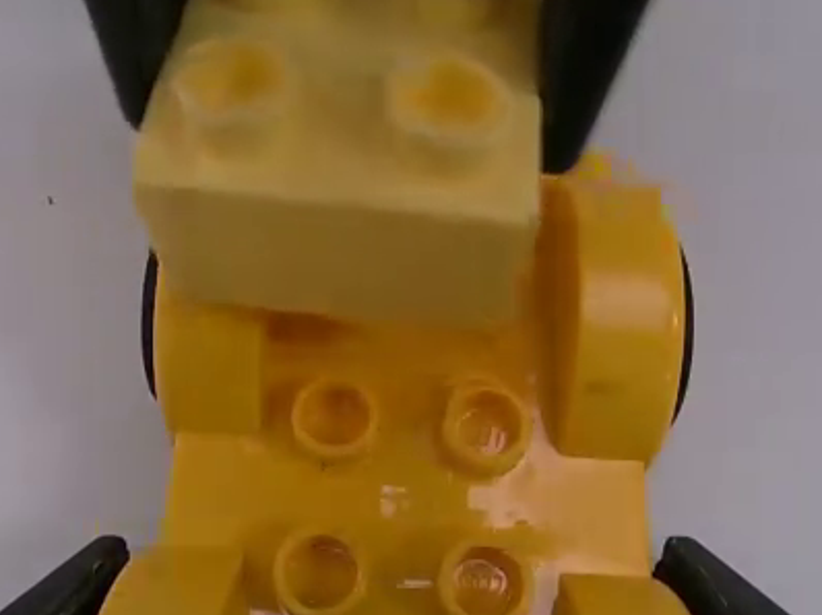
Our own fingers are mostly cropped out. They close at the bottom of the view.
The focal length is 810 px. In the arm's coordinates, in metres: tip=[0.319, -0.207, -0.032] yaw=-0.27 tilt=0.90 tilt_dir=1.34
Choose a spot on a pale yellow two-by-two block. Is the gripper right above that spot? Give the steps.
Pale yellow two-by-two block: pixel (345, 122)
Going straight down, the gripper lands at: (385, 587)
Gap right in the picture ≈ -0.001 m
Gap up in the picture ≈ 0.032 m
Picture right, in the arm's axes = (cos(yaw), sin(yaw)) = (cos(-0.27), sin(-0.27)) = (0.964, -0.267)
Picture up, in the arm's axes = (-sin(yaw), cos(yaw)) = (0.267, 0.964)
Move = gap right × picture right + gap up × picture up = -0.001 × (0.964, -0.267) + 0.032 × (0.267, 0.964) = (0.008, 0.031) m
Target = tip + move = (0.319, -0.207) + (0.008, 0.031) = (0.327, -0.176) m
Length of the move = √(0.008² + 0.031²) = 0.032 m
Lined up (within 0.02 m)? 0.032 ≥ 0.02, so no
